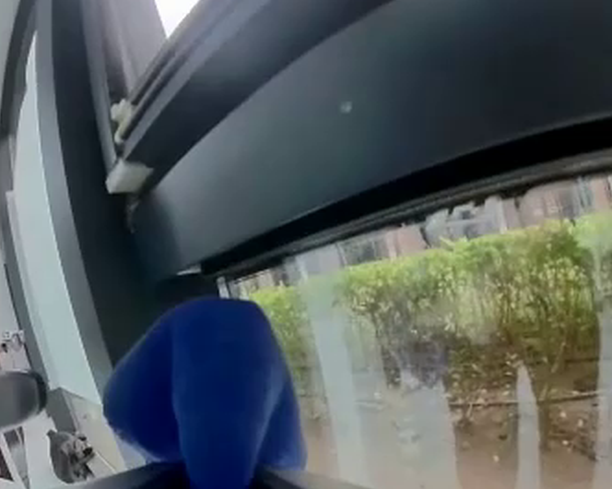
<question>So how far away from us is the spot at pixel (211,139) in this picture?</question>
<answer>Roughly 142 mm.</answer>
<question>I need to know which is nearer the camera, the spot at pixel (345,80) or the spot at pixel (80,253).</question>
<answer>The spot at pixel (345,80).</answer>
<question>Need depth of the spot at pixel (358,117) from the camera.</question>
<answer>Roughly 106 mm.</answer>
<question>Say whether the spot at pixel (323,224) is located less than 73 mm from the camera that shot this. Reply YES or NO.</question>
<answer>NO.</answer>
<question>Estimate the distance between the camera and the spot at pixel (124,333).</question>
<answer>Roughly 163 mm.</answer>
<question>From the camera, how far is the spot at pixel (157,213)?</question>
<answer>Roughly 172 mm.</answer>
